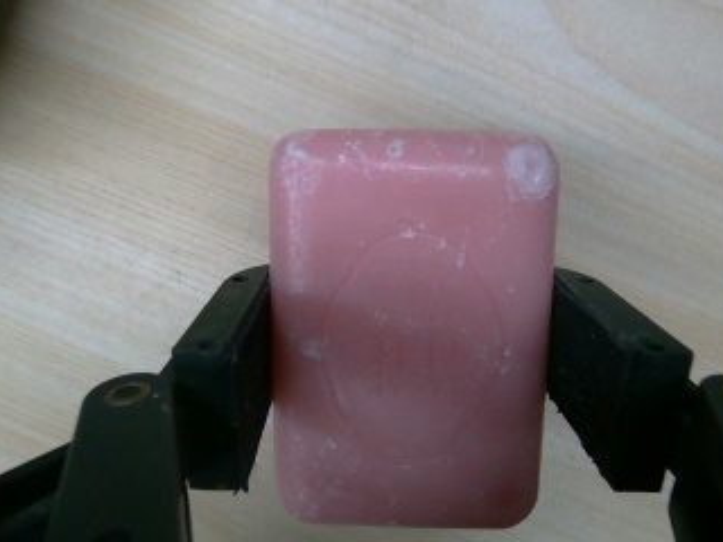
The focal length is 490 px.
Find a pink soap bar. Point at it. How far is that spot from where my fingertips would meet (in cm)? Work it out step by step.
Where the fingertips would meet: at (404, 299), depth ≈ 11.2 cm
Pink soap bar: at (414, 211), depth ≈ 7.9 cm
Ahead = object depth - fingertip depth = 7.9 - 11.2 = -3.3 cm
Right of the fingertips ≈ -0.1 cm
Down from the fingertips ≈ -1.6 cm
Straight-line distance = √(ahead² + right² + down²) = √((-3.3)² + (-0.1)² + (-1.6)²) = 3.7 cm
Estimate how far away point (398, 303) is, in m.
0.08
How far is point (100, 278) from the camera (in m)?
0.15
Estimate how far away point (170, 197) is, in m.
0.15
